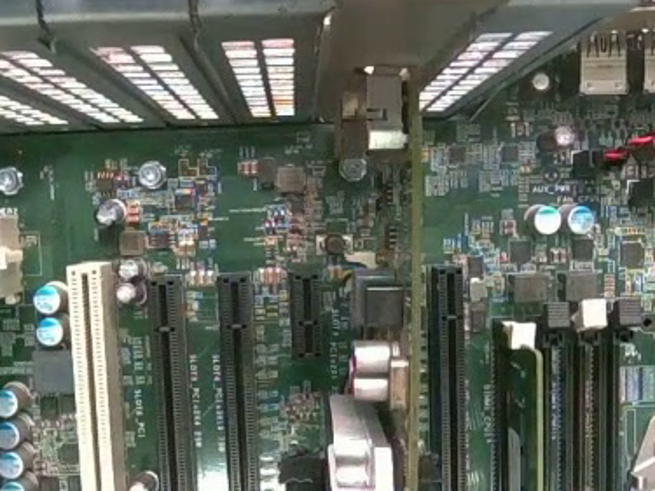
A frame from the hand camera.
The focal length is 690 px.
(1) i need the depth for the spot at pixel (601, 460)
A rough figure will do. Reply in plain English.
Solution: 0.21 metres.
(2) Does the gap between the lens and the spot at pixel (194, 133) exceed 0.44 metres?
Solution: no
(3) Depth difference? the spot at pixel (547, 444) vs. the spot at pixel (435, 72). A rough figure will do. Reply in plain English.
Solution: The spot at pixel (547, 444) is farther by 0.07 metres.
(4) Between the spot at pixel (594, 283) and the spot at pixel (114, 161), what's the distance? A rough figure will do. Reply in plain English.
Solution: Just about 0.15 metres.
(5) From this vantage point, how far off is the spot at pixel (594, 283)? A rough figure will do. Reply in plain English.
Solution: 0.20 metres or so.
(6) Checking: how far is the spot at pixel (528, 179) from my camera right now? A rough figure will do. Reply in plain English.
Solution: 0.21 metres from the camera.
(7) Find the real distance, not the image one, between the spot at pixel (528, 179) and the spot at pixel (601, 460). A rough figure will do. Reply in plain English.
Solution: roughly 0.09 metres
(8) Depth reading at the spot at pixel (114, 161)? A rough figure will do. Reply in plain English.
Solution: Maybe 0.20 metres.
